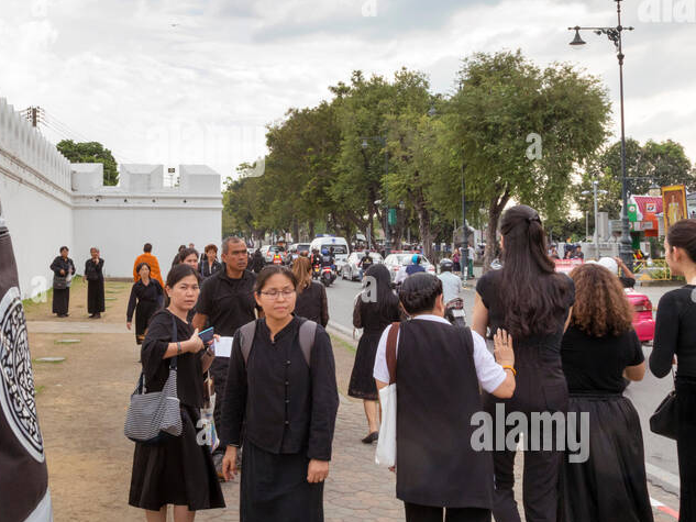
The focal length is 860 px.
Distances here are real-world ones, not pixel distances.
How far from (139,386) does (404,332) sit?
2060 millimetres

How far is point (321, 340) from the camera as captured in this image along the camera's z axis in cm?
526

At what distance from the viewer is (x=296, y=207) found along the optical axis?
2867 inches

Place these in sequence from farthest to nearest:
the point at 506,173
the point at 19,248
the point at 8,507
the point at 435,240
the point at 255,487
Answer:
1. the point at 435,240
2. the point at 506,173
3. the point at 19,248
4. the point at 255,487
5. the point at 8,507

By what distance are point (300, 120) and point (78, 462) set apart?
63.3 m

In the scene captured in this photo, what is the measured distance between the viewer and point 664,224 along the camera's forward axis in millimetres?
37345

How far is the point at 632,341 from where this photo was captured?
18.6ft

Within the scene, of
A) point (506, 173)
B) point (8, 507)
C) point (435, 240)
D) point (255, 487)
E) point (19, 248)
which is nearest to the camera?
point (8, 507)

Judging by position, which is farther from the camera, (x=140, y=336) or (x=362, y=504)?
(x=140, y=336)

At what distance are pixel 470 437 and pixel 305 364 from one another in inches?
41.0

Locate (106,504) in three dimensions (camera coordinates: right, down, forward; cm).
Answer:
(-188, 190, 659)

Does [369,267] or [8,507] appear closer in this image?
[8,507]

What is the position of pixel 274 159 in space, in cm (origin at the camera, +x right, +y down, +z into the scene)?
(-633, -864, 7271)

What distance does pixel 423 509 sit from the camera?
463 cm

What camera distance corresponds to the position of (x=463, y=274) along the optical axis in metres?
45.4

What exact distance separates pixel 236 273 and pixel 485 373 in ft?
11.4

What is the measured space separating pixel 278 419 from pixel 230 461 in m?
0.67

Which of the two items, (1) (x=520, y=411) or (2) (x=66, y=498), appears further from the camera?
(2) (x=66, y=498)

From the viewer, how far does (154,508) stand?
551 cm

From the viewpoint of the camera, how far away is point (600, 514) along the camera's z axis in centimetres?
540

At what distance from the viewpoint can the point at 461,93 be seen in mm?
42025

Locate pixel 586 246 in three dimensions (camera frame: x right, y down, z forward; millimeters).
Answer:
(9016, -630, 35092)

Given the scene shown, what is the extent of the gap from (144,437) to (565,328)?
2756mm
